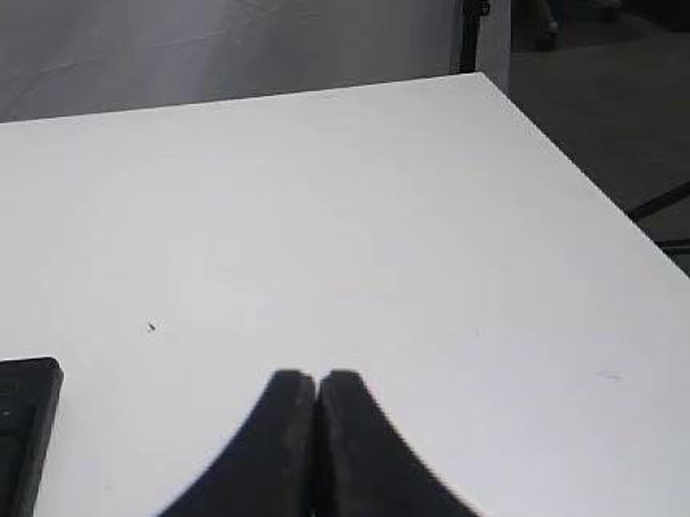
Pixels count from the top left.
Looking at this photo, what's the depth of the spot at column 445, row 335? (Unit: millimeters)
392mm
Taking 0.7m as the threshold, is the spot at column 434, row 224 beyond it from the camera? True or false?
false
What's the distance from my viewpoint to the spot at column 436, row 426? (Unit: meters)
0.342m
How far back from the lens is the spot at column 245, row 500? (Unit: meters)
0.078m
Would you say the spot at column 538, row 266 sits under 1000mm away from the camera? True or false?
true
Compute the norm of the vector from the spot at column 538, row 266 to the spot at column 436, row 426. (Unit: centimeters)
13.7cm
